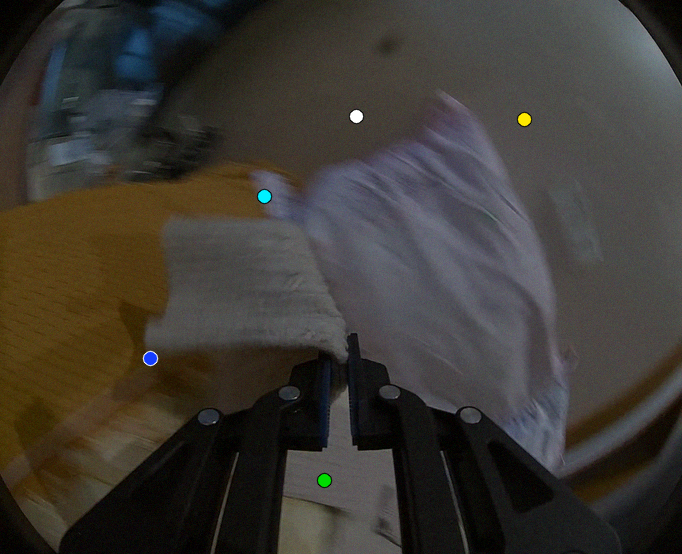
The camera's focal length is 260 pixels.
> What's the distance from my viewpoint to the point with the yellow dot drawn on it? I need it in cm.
32.0 centimetres
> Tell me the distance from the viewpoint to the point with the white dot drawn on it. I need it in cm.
41.9 centimetres
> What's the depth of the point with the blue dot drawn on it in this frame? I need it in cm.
14.9 centimetres
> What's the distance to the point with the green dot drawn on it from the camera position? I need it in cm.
21.8 centimetres
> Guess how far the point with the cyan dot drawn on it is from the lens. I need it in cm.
35.4 centimetres
